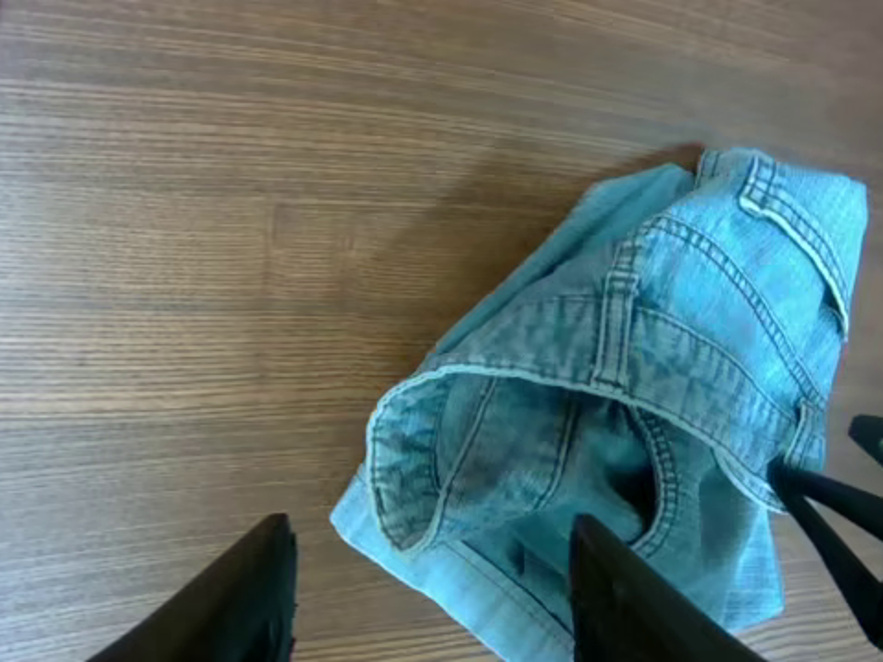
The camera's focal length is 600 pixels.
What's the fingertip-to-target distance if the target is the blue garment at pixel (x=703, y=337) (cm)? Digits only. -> 18.6
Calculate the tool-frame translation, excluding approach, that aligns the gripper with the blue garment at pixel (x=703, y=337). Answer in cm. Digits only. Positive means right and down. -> (10.9, 3.7)
